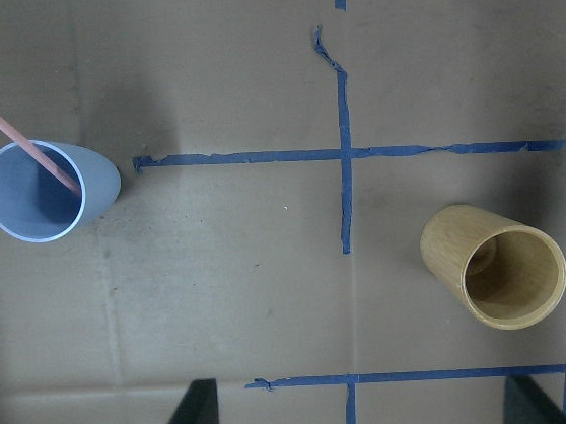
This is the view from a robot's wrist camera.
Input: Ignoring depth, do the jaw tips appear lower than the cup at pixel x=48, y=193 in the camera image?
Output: Yes.
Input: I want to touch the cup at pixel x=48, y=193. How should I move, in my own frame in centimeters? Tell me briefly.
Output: Approximately 26.2 cm left, 5.6 cm up and 27.0 cm forward.
